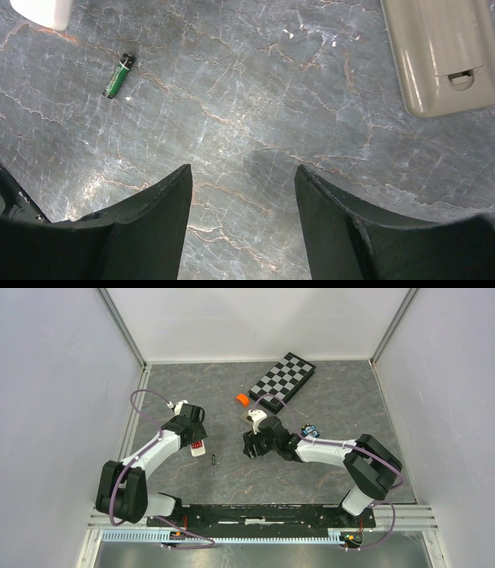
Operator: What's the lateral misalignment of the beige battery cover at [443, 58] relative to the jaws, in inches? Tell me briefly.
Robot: Around 4.5 inches right.
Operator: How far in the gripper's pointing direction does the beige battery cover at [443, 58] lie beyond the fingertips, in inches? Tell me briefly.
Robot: 1.7 inches or so.
